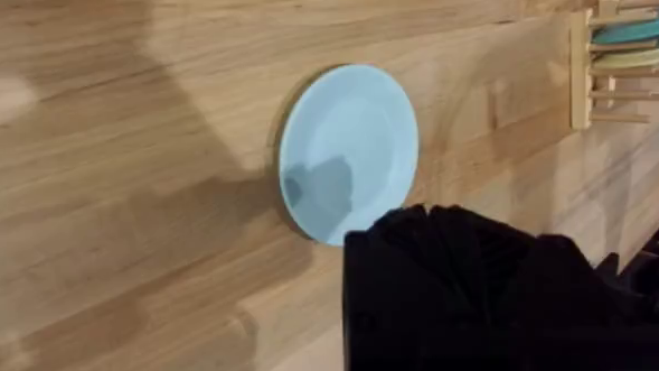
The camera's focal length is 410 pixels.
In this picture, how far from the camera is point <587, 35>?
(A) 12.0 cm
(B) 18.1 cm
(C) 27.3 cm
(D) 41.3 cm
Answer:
D
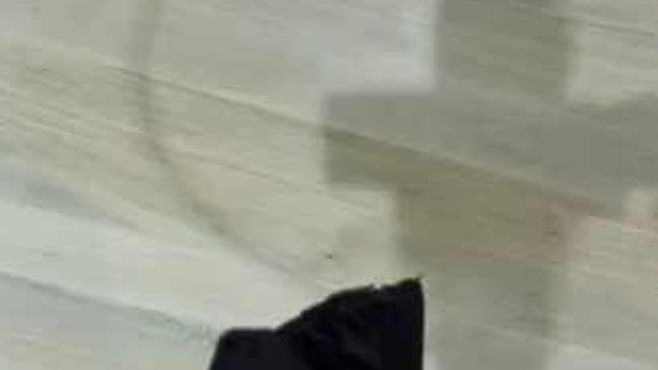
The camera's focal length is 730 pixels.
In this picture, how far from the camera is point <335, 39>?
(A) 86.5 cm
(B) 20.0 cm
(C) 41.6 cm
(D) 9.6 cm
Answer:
C
